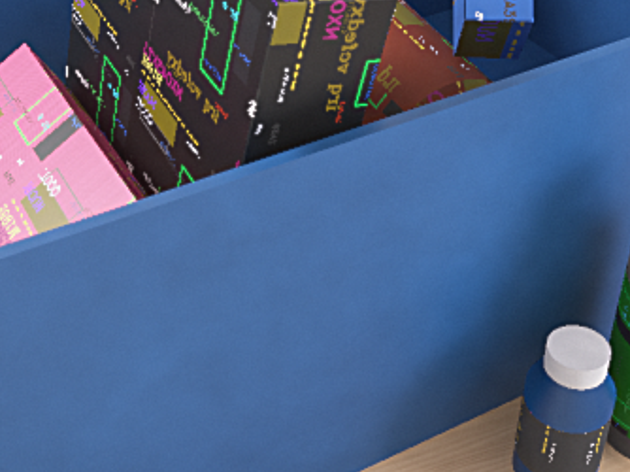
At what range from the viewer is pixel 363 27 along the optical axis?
0.428 m

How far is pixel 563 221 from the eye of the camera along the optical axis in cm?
54.8

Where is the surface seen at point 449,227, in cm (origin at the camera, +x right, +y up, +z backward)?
(6.3, 0.4, -50.4)

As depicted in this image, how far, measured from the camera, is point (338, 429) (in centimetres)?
55.2

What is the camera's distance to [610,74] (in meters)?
0.500

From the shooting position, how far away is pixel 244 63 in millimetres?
428

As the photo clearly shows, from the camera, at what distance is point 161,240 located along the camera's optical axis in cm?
41.7

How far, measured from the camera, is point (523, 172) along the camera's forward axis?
0.509 meters

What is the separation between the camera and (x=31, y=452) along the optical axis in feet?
1.470

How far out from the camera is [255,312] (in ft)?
1.540
